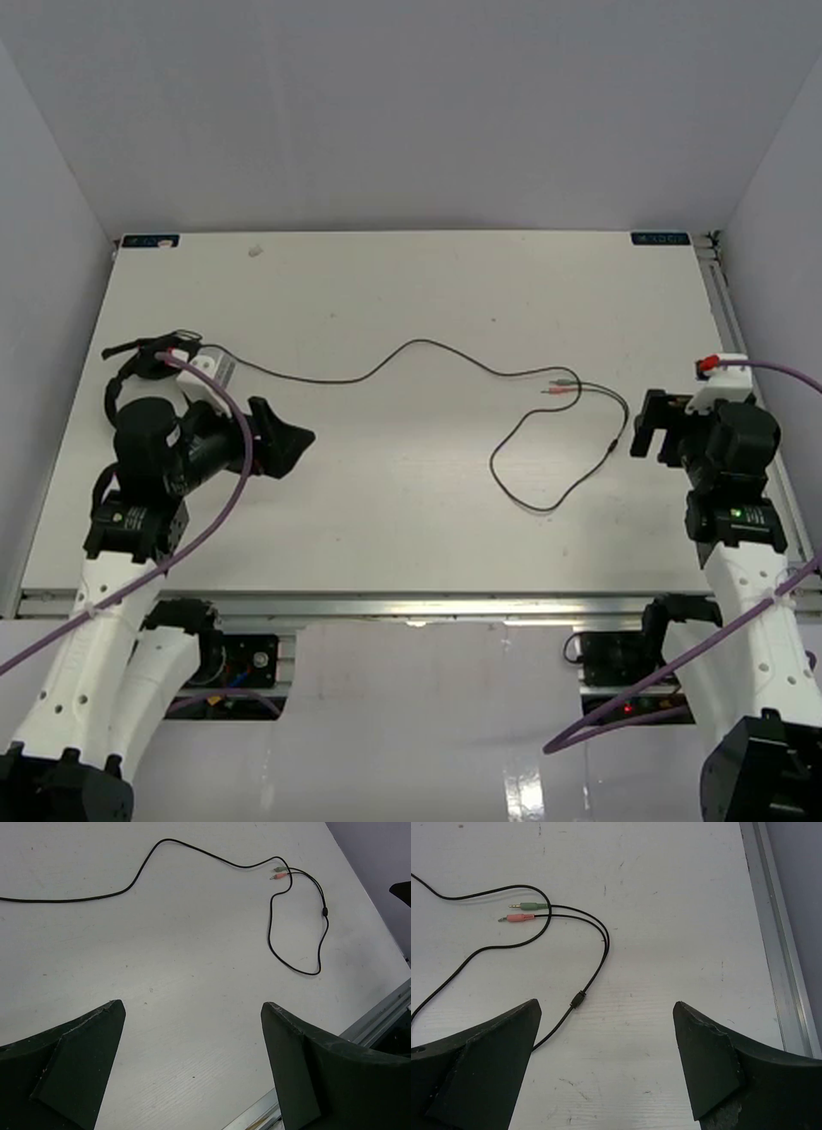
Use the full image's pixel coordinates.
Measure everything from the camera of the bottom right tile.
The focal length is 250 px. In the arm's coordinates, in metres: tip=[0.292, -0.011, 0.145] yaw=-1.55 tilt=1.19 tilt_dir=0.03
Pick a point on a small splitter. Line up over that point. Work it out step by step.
Small splitter: pixel (578, 1000)
Where the gripper would land: (614, 1031)
Gap right in the image ≈ -0.039 m
Gap up in the image ≈ 0.033 m
Image right, in the arm's axes = (cos(yaw), sin(yaw)) = (cos(-1.55), sin(-1.55)) = (0.021, -1.000)
Image up, in the arm's axes = (-sin(yaw), cos(yaw)) = (1.000, 0.021)
Move = gap right × image right + gap up × image up = -0.039 × (0.021, -1.000) + 0.033 × (1.000, 0.021) = (0.032, 0.040) m
New position = tip + move = (0.292, -0.011) + (0.032, 0.040) = (0.324, 0.029) m
Distance to move = √(0.032² + 0.040²) = 0.051 m
Lined up before the move (within 0.02 m)? 0.051 ≥ 0.02, so no
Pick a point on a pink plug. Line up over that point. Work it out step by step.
Pink plug: pixel (520, 917)
Where the gripper would land: (614, 1031)
Gap right in the image ≈ -0.114 m
Gap up in the image ≈ 0.134 m
Image right, in the arm's axes = (cos(yaw), sin(yaw)) = (cos(-1.55), sin(-1.55)) = (0.021, -1.000)
Image up, in the arm's axes = (-sin(yaw), cos(yaw)) = (1.000, 0.021)
Move = gap right × image right + gap up × image up = -0.114 × (0.021, -1.000) + 0.134 × (1.000, 0.021) = (0.132, 0.117) m
New position = tip + move = (0.292, -0.011) + (0.132, 0.117) = (0.424, 0.106) m
Distance to move = √(0.132² + 0.117²) = 0.176 m
Lined up before the move (within 0.02 m)? 0.176 ≥ 0.02, so no
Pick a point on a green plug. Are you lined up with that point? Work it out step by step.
Green plug: pixel (533, 905)
Where the gripper would land: (614, 1031)
Gap right in the image ≈ -0.100 m
Gap up in the image ≈ 0.150 m
Image right, in the arm's axes = (cos(yaw), sin(yaw)) = (cos(-1.55), sin(-1.55)) = (0.021, -1.000)
Image up, in the arm's axes = (-sin(yaw), cos(yaw)) = (1.000, 0.021)
Move = gap right × image right + gap up × image up = -0.100 × (0.021, -1.000) + 0.150 × (1.000, 0.021) = (0.148, 0.103) m
New position = tip + move = (0.292, -0.011) + (0.148, 0.103) = (0.440, 0.092) m
Distance to move = √(0.148² + 0.103²) = 0.180 m
Lined up (within 0.02 m)? 0.180 ≥ 0.02, so no
